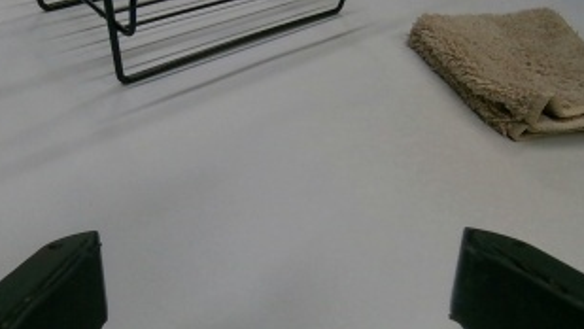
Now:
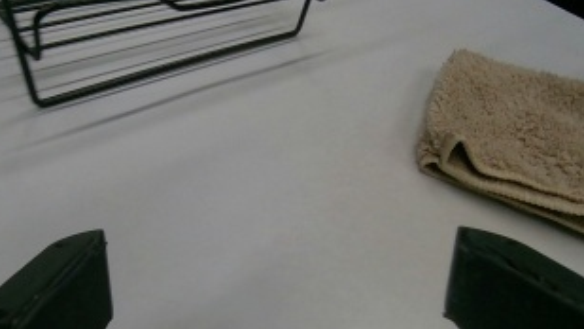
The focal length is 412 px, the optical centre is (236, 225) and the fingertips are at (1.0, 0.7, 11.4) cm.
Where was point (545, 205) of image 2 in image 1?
out of view
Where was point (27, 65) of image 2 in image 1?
[117, 44]
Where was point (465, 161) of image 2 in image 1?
[547, 113]
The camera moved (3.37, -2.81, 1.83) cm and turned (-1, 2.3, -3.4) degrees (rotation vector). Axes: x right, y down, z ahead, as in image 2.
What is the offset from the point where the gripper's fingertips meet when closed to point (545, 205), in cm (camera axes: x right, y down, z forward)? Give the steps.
Same point in image 1: out of view, so can't triangulate
Depth ~ 21.8 cm
Right of the camera ~ 16.5 cm
Down from the camera ~ -1.1 cm
From the fingertips = (right, down, depth) - fingertips = (16.5, -1.1, 21.8) - (1.0, 0.7, 11.4) = (15.5, -1.8, 10.4) cm
If I closed now, would that point be between the fingertips? no
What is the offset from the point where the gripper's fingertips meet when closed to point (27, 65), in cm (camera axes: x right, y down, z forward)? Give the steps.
Same point in image 1: (117, 44)
Lens distortion: small
Without the rotation = (117, 44) rotated by (1, -2.3, 3.4) degrees = (109, 26)
Disparity in x = 109 - 27 = 82 px
Pixels from centre = 109 - 236 = -127 px
Depth = (focal length * move right - pixels from centre * move ahead) / disparity = (412 * 3.37 - (-127) * 1.83) / 82 = (1388.44 - (-232.41)) / 82 = 1620.85 / 82 = 19.8 cm
Right of the camera ~ -10.2 cm
Down from the camera ~ -7.8 cm
From the fingertips = (right, down, depth) - fingertips = (-10.2, -7.8, 19.8) - (1.0, 0.7, 11.4) = (-11.2, -8.5, 8.4) cm
If I closed now, would that point be between the fingertips? no
